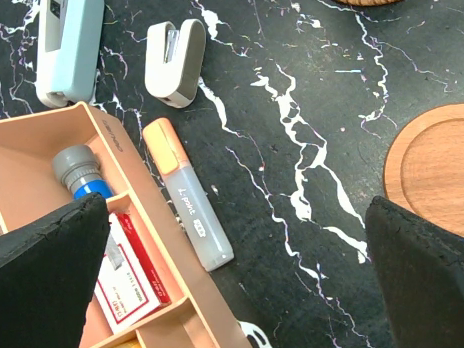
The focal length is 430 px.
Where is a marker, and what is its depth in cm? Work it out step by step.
Pixel: (188, 196)
Endpoints: (151, 123), (221, 266)
Size in the image = √((221 - 151)² + (266 - 123)²) = 159 px
Physical size ≈ 11.5 cm
Distance from the camera = focal length · physical size / size in the image = 430 · 11.5 / 159 = 31.1 cm
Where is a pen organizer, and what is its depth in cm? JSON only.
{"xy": [126, 246], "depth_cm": 27.7}
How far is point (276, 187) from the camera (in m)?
0.295
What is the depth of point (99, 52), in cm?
37.6
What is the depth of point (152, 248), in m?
0.283
